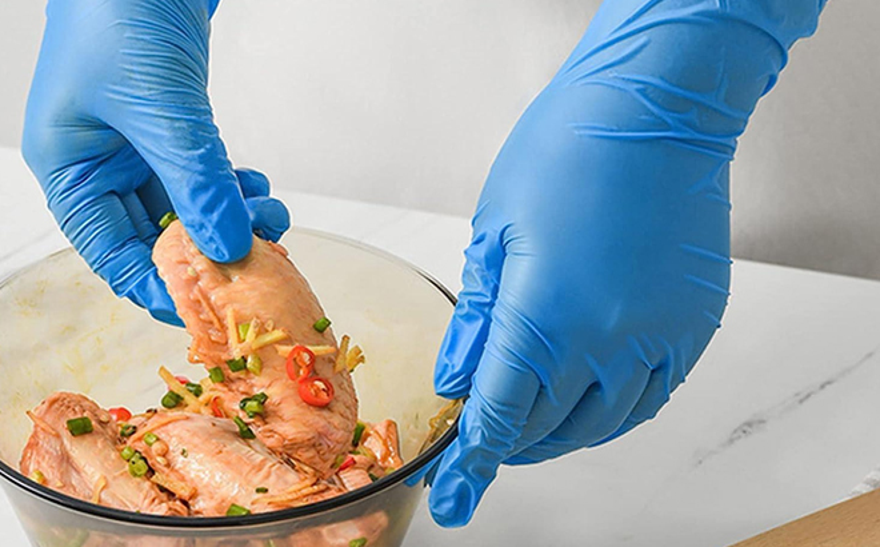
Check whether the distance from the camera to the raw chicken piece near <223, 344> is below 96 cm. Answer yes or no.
Yes.
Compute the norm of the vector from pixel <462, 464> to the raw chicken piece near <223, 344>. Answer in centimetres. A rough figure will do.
10
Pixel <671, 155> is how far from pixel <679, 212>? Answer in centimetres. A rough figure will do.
2
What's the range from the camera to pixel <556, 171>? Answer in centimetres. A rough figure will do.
52
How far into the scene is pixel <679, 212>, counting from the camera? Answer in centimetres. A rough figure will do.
52
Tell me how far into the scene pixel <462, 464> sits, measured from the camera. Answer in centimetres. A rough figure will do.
53
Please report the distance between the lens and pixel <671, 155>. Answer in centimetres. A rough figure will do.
52
